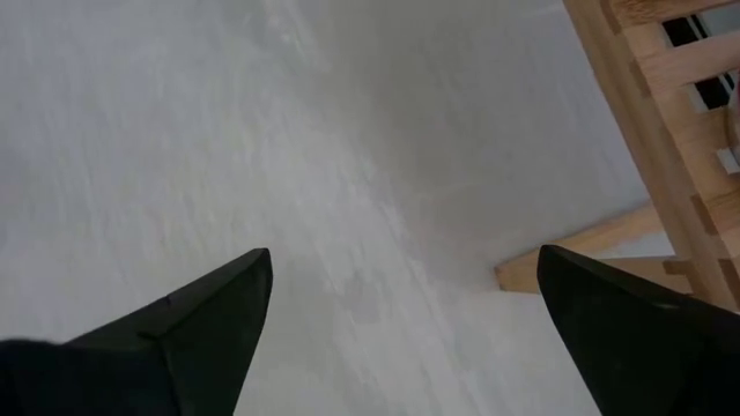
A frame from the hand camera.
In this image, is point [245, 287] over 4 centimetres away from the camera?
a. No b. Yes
b. Yes
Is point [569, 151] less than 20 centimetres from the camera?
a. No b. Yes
a. No
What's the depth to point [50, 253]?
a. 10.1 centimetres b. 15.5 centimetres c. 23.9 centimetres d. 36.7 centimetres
c. 23.9 centimetres
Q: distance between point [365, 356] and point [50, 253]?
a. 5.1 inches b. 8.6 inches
b. 8.6 inches
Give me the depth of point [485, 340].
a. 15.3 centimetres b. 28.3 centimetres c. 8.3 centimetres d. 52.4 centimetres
b. 28.3 centimetres
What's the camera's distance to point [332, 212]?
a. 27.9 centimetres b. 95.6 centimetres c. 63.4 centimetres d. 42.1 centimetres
a. 27.9 centimetres
